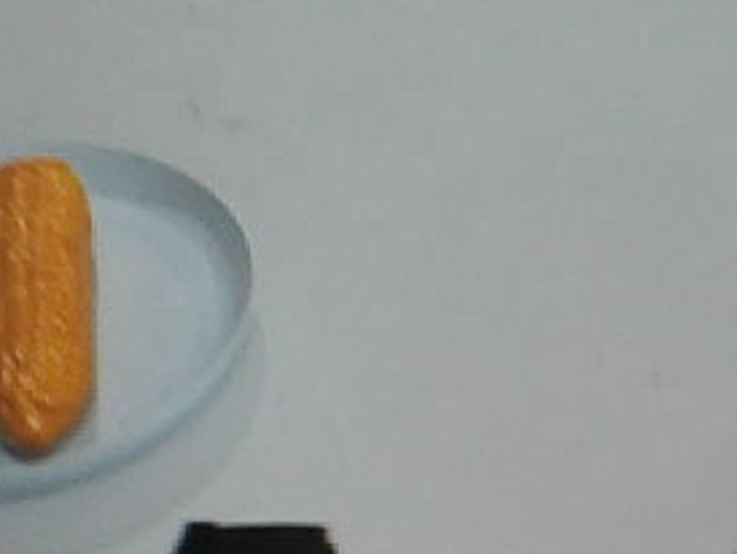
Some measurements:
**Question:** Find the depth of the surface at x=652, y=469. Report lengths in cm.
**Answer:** approx. 48.7 centimeters

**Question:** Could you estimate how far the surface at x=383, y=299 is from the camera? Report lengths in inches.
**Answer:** approx. 21.9 inches

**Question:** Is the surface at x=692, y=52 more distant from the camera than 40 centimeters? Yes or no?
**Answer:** yes

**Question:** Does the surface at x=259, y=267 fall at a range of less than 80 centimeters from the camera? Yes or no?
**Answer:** yes

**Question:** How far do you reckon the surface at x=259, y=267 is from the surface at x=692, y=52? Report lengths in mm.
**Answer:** approx. 280 millimeters

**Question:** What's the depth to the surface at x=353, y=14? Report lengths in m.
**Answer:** approx. 0.725 meters

